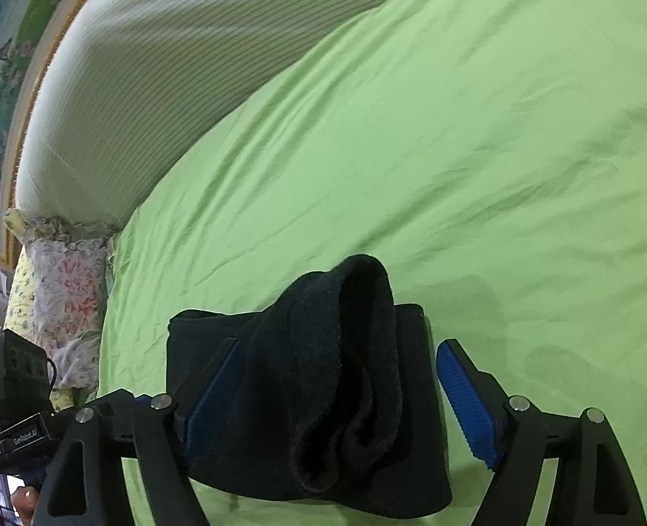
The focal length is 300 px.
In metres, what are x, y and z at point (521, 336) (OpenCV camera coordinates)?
(0.117, 0.044, 0.142)

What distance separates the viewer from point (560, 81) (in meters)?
0.152

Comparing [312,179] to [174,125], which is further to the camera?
[174,125]

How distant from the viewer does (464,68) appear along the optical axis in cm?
20.9

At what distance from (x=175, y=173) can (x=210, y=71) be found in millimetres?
181

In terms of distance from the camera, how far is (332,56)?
300 mm

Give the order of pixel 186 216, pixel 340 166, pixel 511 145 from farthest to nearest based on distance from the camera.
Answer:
pixel 186 216 → pixel 340 166 → pixel 511 145

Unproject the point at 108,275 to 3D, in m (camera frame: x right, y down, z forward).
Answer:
(-0.493, 0.027, 0.539)

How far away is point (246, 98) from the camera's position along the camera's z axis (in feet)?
1.252

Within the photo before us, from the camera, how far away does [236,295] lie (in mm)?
291

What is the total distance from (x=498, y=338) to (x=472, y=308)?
2.6cm

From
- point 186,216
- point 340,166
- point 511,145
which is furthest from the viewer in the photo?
point 186,216

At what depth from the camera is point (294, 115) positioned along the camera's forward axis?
1.022ft

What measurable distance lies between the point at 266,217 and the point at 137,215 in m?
0.371

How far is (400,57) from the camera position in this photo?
25.0 cm

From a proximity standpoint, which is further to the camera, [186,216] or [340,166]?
[186,216]

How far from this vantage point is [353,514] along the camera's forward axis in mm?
157

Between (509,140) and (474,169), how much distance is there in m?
0.039

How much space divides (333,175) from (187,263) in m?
0.231

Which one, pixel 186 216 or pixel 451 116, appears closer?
pixel 451 116

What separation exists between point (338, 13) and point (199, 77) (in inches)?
8.26

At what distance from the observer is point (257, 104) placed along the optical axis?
0.346 meters

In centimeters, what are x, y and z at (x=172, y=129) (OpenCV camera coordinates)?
(-24.7, -21.3, 39.3)
